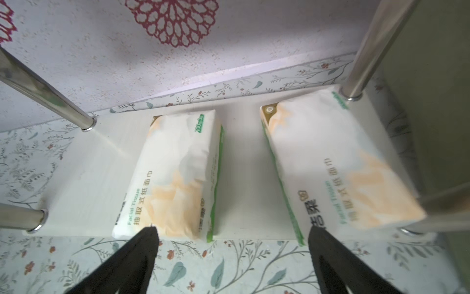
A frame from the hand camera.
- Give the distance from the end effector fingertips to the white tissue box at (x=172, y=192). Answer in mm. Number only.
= 82
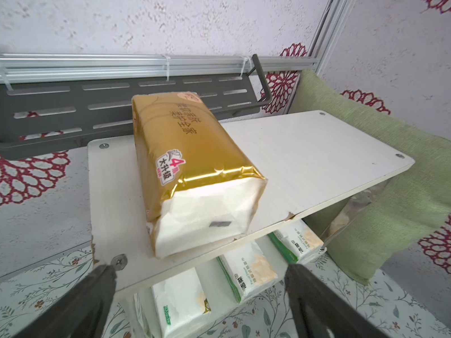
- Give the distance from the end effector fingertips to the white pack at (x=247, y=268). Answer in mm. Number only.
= 326
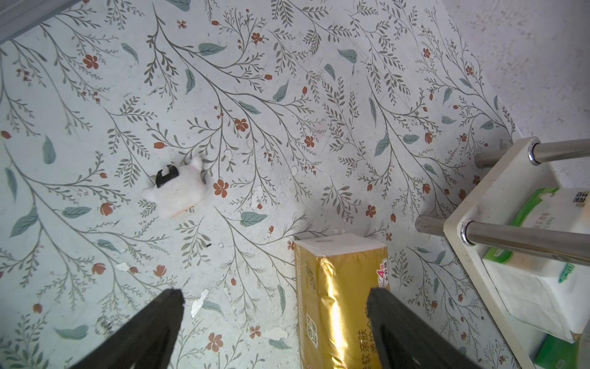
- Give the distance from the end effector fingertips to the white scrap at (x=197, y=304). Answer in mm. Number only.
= 177
